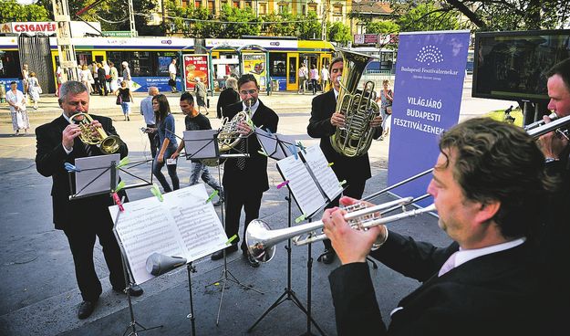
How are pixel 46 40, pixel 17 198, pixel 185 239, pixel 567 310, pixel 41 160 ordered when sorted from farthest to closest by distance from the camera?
pixel 46 40 > pixel 17 198 > pixel 41 160 > pixel 185 239 > pixel 567 310

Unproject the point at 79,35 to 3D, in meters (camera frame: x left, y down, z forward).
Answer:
(13.44, -8.69, 24.64)

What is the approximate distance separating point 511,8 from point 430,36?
326cm

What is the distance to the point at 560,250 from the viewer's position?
5.22 feet

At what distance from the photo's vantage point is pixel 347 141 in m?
4.45

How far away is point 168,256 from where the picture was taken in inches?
96.2

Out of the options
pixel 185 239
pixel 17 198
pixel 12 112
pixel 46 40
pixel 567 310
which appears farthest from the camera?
pixel 46 40

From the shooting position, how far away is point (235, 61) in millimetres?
22281

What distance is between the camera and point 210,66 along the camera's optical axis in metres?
21.2

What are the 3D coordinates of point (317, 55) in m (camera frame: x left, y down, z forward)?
(-2.19, -7.51, 25.09)

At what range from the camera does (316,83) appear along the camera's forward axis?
82.4ft

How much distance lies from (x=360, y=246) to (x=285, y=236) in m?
0.57

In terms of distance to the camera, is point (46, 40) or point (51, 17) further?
point (51, 17)

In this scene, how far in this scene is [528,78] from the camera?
468cm

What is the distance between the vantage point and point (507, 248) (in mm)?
1309

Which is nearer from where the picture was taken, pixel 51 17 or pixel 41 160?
pixel 41 160

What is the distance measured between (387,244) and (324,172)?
4.01ft

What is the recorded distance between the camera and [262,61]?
74.6ft

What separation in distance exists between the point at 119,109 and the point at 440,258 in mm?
18445

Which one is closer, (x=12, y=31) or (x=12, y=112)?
(x=12, y=112)

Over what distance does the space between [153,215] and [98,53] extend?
22644mm

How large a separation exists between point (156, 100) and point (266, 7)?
198ft

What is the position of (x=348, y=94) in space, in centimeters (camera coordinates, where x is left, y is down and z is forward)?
(-72, -83, 425)
